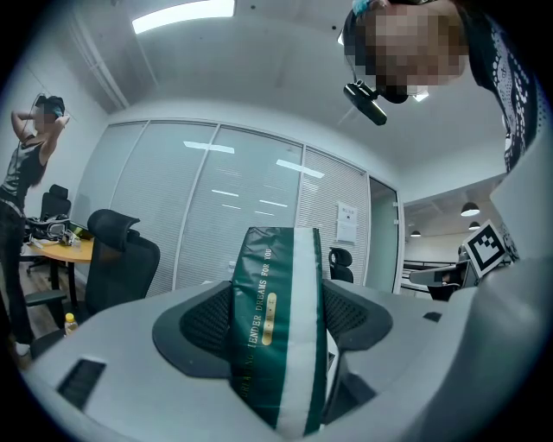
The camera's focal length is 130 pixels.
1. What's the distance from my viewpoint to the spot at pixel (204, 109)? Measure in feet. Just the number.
4.4
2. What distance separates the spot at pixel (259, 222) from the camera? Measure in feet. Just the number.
4.2
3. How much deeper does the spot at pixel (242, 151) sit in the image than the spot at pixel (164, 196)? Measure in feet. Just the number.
0.8
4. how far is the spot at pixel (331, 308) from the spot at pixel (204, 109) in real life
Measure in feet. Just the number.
7.4
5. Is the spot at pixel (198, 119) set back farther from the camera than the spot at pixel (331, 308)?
yep
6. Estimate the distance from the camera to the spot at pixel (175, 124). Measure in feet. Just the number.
4.0
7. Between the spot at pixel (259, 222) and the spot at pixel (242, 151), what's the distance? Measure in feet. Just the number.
2.7
